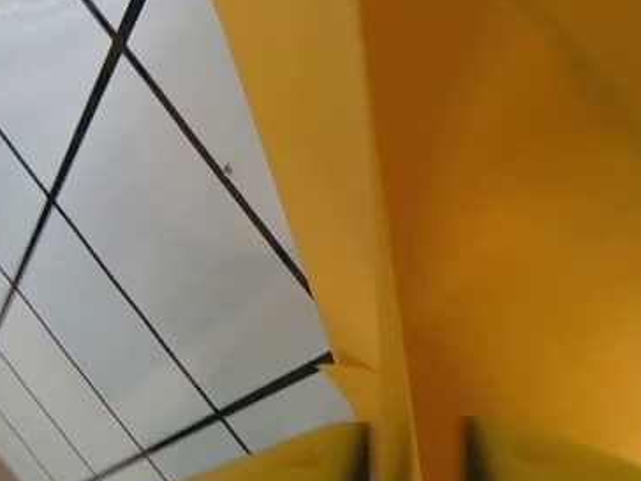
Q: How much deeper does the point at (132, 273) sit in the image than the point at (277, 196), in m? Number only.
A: 0.079
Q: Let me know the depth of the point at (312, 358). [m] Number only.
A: 0.201
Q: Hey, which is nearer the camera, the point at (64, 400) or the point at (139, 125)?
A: point at (139, 125)
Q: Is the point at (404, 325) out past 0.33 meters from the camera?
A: no
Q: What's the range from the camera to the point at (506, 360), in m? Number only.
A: 0.130
